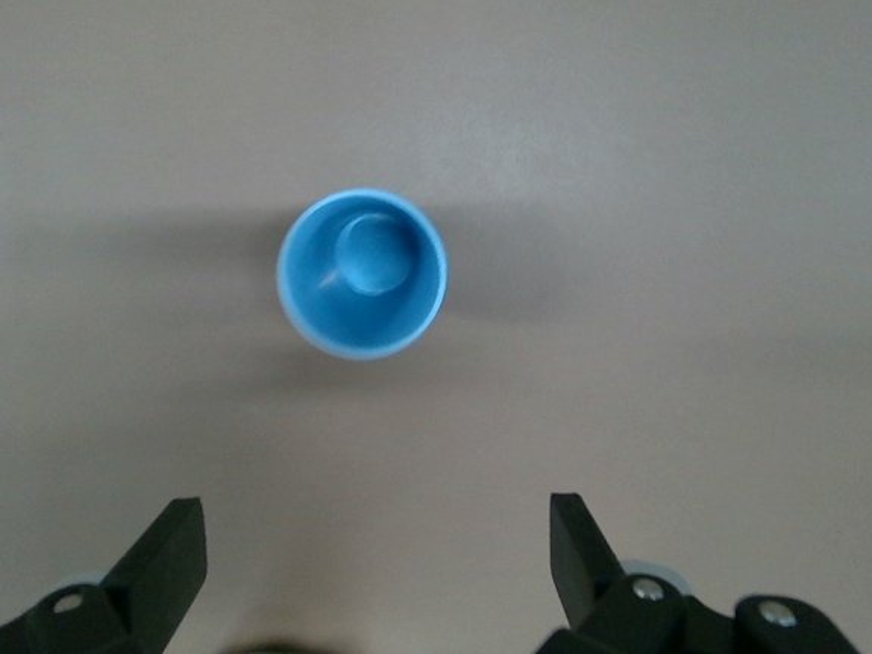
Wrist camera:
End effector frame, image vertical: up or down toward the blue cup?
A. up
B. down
A. up

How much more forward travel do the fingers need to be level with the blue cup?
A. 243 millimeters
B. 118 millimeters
A. 243 millimeters

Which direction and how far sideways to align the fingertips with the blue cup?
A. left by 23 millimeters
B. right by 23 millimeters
A. left by 23 millimeters

